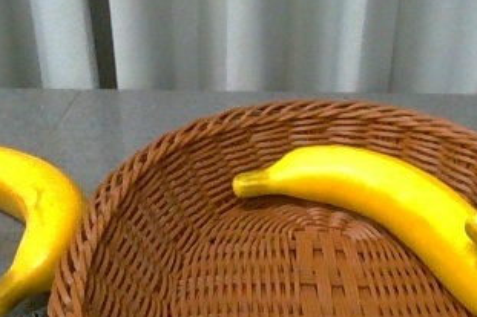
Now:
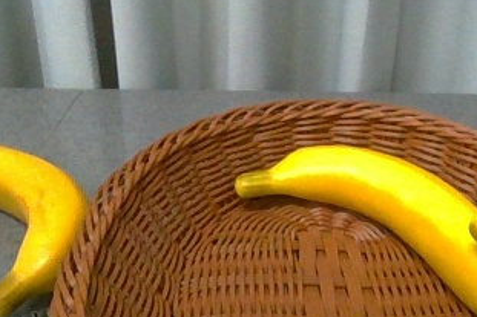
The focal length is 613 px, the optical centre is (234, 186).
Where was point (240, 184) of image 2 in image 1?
[237, 184]
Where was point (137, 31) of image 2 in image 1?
[135, 31]
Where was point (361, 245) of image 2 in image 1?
[358, 245]
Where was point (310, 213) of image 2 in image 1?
[307, 213]
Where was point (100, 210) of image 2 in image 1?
[98, 209]
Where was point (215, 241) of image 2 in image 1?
[213, 240]
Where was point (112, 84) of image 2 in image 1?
[111, 85]
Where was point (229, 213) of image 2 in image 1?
[226, 213]
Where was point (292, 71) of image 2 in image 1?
[290, 71]
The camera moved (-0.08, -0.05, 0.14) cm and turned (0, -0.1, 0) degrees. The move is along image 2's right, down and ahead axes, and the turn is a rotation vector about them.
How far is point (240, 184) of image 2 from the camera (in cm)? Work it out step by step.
In image 1: (237, 184)
Lens distortion: small
With the camera's turn undone = (237, 184) rotated by (0, 0.1, 0) degrees = (238, 184)
Shift in x = 238 - 240 = -2 px, too small to triangulate
Estimated depth ≈ 38.5 cm
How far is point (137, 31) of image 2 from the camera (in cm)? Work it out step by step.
In image 1: (135, 31)
Lens distortion: small
With the camera's turn undone = (135, 31) rotated by (0, 0.1, 0) degrees = (136, 31)
Shift in x = 136 - 137 = -1 px, too small to triangulate
Estimated depth ≈ 60.8 cm
